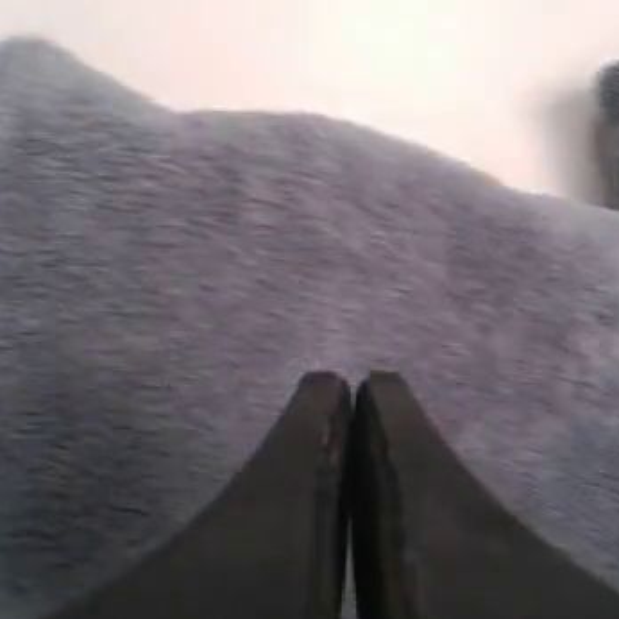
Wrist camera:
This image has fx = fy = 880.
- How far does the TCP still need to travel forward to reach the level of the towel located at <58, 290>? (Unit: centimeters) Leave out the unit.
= 7
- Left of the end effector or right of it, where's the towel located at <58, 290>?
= left
